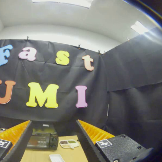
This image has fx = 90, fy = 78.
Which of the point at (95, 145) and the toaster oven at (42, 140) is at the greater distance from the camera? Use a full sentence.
Out of the point at (95, 145) and the toaster oven at (42, 140), the one further from the camera is the toaster oven at (42, 140).
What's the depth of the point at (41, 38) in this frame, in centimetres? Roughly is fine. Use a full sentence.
The point at (41, 38) has a depth from the camera of 111 cm.
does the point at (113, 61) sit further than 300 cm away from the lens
No.
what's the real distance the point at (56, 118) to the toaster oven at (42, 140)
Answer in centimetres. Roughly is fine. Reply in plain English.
Straight-line distance, the point at (56, 118) to the toaster oven at (42, 140): 43 cm.
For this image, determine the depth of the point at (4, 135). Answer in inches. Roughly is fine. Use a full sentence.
From where the picture was taken, the point at (4, 135) is about 2 in away.
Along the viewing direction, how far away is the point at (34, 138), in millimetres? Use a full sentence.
The z-distance from the camera to the point at (34, 138) is 389 mm.
